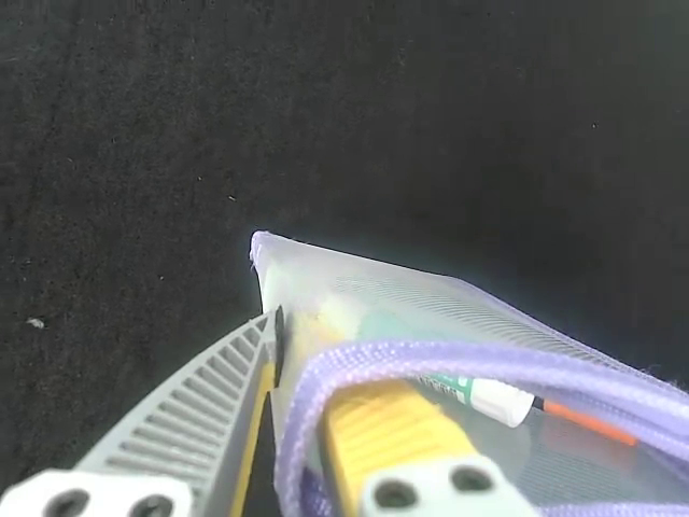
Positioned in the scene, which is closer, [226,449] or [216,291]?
[226,449]

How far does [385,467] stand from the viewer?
0.264 feet

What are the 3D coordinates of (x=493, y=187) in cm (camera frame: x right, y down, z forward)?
(10.2, -4.0, 31.1)

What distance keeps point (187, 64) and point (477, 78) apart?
6.95 inches

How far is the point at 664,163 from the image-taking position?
0.34 meters

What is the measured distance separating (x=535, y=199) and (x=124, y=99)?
254 mm

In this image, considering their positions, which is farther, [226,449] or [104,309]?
[104,309]

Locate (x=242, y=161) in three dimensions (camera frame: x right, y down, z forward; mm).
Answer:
(-51, -52, 280)

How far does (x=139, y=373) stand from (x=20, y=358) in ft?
0.19

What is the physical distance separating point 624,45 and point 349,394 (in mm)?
349

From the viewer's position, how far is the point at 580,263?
0.32m

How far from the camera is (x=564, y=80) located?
32.4 centimetres

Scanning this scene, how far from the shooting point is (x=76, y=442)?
257mm

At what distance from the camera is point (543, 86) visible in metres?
0.32

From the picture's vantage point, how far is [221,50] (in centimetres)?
28.0

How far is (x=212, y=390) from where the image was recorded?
0.334ft
